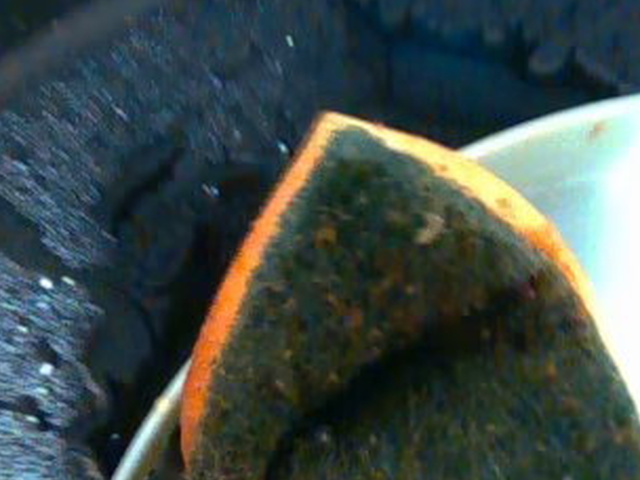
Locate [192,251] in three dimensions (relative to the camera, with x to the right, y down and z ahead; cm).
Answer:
(-2.0, 0.2, 10.7)

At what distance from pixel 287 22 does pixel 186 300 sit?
4.7cm

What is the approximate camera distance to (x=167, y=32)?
10.7 cm

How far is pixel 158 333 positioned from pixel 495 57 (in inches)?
2.73

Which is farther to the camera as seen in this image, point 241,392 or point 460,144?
point 460,144

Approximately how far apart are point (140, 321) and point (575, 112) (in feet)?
0.247

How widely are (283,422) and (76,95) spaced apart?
0.064 meters

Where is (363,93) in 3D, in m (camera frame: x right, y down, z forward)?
(0.006, -0.023, 0.110)

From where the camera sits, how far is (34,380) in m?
0.104

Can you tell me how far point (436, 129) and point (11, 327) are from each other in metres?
0.075

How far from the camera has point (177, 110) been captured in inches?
4.22

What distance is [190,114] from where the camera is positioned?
0.352 feet

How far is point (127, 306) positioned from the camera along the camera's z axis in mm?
106

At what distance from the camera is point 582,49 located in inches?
4.51

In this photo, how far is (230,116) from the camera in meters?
0.108

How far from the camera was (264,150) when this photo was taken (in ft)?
0.356

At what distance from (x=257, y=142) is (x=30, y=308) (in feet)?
0.147

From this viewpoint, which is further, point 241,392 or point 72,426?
point 72,426

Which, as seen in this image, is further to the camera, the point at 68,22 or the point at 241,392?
the point at 68,22

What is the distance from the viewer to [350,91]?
110mm

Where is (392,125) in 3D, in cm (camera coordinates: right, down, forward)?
(1.1, -1.8, 11.1)
